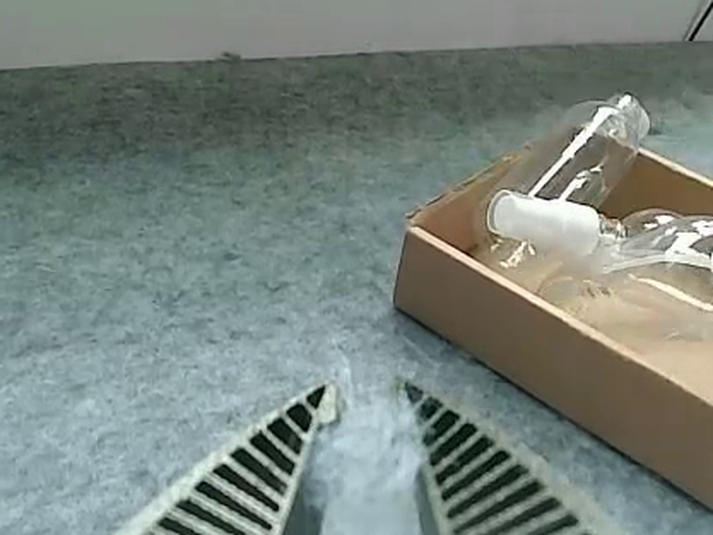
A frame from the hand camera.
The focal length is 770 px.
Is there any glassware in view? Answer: Yes, clear glassware.
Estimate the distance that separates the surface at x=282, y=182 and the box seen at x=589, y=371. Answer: The distance separating the surface at x=282, y=182 and the box seen at x=589, y=371 is roughly 7.2 inches.
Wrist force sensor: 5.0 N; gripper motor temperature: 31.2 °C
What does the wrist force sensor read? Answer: 5.0 N
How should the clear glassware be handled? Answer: Grip it gently and avoid knocking the pieces together, as they may break.
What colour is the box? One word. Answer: Brown
